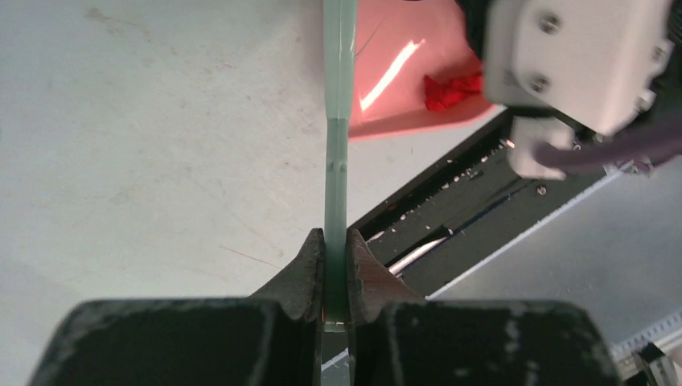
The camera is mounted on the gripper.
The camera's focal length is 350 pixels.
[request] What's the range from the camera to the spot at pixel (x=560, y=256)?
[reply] 0.431 m or so.
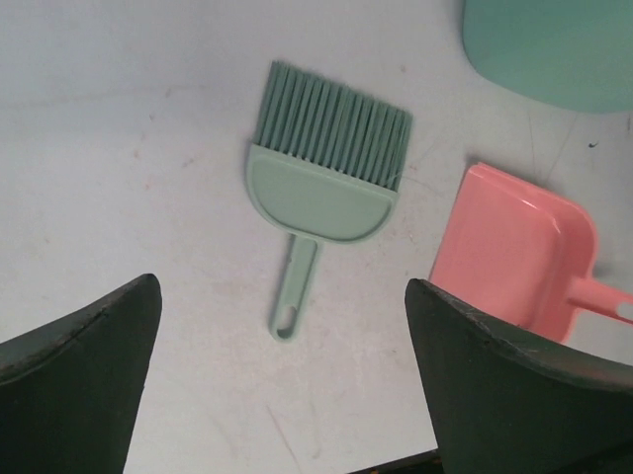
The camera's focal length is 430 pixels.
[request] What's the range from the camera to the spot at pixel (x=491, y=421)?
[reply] 0.091 m or so.
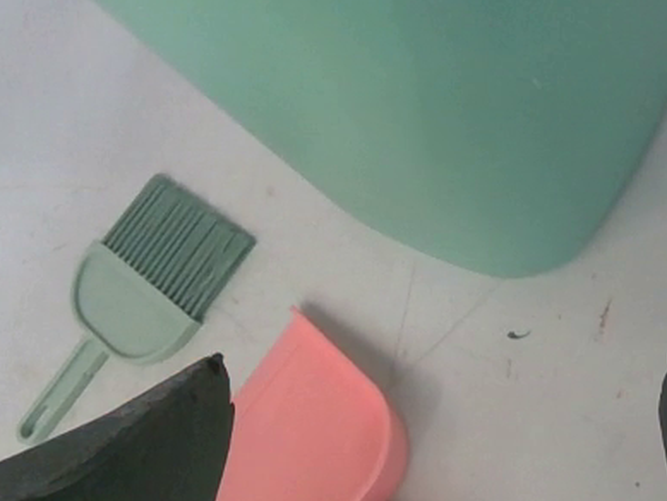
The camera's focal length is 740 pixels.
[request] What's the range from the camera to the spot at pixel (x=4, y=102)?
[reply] 0.697 m or so.
